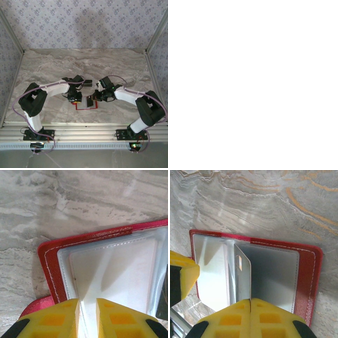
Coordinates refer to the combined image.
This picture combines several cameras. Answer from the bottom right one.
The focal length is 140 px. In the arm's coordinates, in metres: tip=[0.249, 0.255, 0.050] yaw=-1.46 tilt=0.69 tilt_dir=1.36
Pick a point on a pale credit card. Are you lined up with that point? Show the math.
Pale credit card: at (243, 275)
Spot straight below the gripper: (274, 286)
Offset right in the picture ≈ -0.032 m
Offset up in the picture ≈ 0.006 m
Picture right, in the arm's axes = (cos(yaw), sin(yaw)) = (cos(-1.46), sin(-1.46)) = (0.111, -0.994)
Picture up, in the arm's axes = (-sin(yaw), cos(yaw)) = (0.994, 0.111)
Move = offset right * picture right + offset up * picture up = -0.032 * (0.111, -0.994) + 0.006 * (0.994, 0.111) = (0.002, 0.032) m
Goal = tip + move = (0.249, 0.255) + (0.002, 0.032) = (0.251, 0.287) m
Length of the move = sqrt(0.002^2 + 0.032^2) = 0.032 m
Lined up (within 0.02 m)? 0.032 >= 0.02, so no
